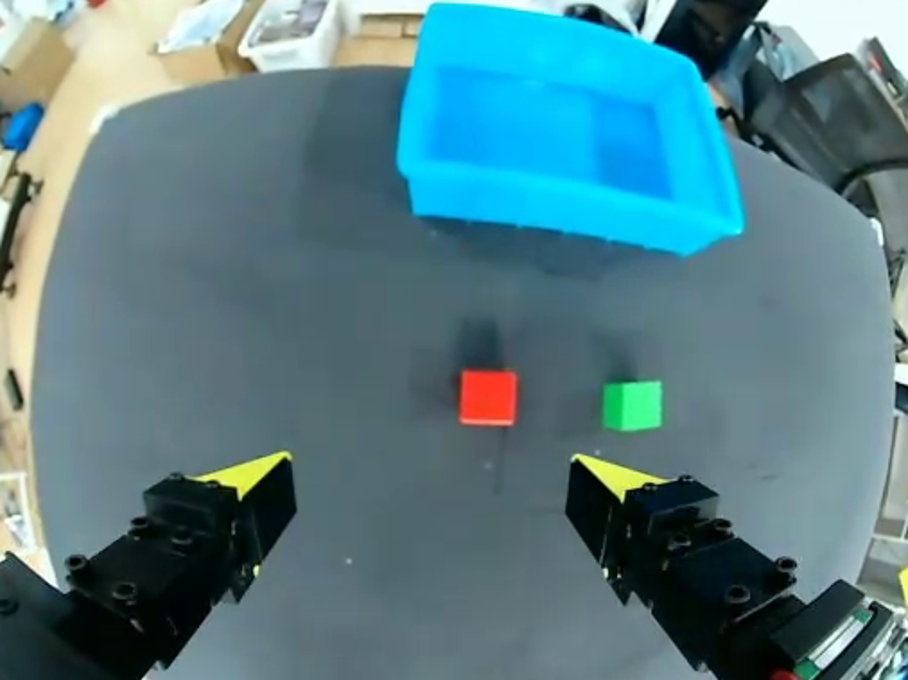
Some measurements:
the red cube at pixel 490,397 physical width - 3.4 centimeters.
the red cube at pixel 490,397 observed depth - 21.0 centimeters.
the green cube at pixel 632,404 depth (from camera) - 20.8 centimeters.
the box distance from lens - 26.4 centimeters.
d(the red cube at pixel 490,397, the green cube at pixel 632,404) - 9.2 centimeters.
